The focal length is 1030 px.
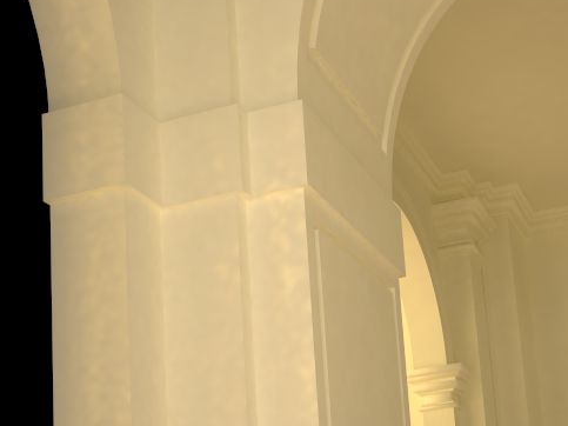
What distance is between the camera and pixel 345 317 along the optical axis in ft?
16.7

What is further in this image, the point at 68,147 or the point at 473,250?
the point at 473,250

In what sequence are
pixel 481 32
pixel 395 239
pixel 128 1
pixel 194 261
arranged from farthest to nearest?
pixel 481 32
pixel 395 239
pixel 128 1
pixel 194 261

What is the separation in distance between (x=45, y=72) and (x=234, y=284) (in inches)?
54.0

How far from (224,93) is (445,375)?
641 centimetres

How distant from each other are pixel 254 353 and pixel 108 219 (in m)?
0.88

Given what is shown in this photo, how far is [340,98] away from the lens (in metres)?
5.76

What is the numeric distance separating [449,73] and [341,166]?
4940 mm

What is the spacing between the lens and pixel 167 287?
4.95 metres

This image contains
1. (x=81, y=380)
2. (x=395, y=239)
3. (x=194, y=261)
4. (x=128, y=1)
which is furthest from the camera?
(x=395, y=239)

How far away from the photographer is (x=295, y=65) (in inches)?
204

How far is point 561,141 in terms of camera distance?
11430 millimetres

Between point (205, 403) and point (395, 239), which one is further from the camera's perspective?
point (395, 239)

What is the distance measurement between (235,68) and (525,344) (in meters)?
7.85

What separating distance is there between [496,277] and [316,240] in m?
7.70

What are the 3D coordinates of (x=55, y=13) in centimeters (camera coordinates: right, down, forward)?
(-104, -89, 522)

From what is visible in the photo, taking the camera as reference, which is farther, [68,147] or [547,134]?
[547,134]

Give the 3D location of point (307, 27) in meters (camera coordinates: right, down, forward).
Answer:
(0.13, -0.88, 5.32)

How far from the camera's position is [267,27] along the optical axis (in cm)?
532

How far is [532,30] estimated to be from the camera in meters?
9.43

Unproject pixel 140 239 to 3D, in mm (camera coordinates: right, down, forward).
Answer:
(-650, 132, 4873)

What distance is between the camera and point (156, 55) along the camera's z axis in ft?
17.8

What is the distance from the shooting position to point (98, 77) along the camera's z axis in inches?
201
